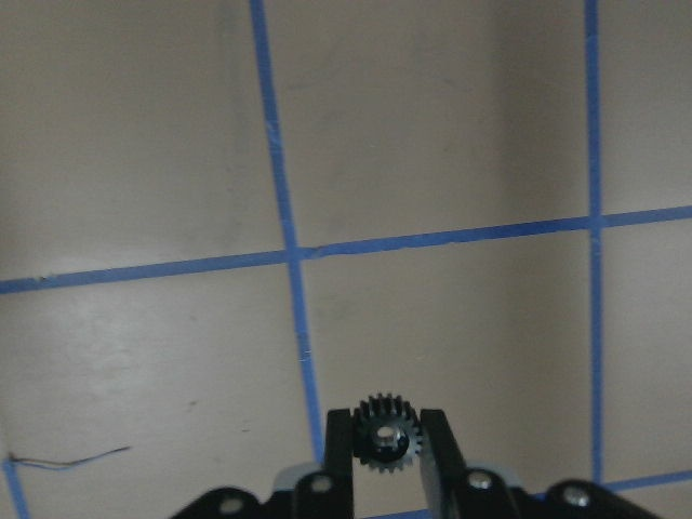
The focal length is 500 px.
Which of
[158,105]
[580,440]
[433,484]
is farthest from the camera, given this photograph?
[580,440]

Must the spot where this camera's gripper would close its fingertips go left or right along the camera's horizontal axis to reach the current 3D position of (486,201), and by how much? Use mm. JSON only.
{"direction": "right", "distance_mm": 94}

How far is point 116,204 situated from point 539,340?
0.34m

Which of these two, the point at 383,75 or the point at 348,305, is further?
the point at 348,305

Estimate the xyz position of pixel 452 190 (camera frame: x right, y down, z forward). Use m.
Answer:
(0.079, -0.052, 0.382)

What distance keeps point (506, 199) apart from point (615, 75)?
0.12 metres

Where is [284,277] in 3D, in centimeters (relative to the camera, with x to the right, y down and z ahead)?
(-4.9, 1.4, 38.5)

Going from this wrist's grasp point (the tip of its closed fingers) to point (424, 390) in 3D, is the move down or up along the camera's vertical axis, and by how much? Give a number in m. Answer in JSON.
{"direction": "down", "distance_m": 0.050}

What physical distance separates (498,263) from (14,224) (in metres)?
0.36

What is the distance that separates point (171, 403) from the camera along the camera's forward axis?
1.308 feet

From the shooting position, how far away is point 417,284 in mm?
395

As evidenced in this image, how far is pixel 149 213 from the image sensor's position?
369 millimetres

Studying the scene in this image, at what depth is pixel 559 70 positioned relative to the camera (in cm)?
37.0

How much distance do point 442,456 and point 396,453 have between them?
0.03 meters

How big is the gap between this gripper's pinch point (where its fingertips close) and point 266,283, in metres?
0.24

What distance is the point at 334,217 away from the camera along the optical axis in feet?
1.25

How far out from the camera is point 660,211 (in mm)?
398

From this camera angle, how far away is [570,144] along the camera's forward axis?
38.2 centimetres

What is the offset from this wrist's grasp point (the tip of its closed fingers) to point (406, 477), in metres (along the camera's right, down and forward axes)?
(0.037, 0.128, 0.268)

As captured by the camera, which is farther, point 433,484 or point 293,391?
point 293,391

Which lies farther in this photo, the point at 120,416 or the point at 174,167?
the point at 120,416

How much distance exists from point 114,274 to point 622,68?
409 millimetres

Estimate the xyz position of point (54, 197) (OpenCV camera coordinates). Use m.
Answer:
(-0.211, -0.045, 0.361)

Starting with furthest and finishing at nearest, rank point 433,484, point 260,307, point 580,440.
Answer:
point 580,440
point 260,307
point 433,484

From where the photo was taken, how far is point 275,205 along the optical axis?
37.4cm

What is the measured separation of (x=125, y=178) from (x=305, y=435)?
0.797 ft

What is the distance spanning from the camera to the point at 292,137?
365 millimetres
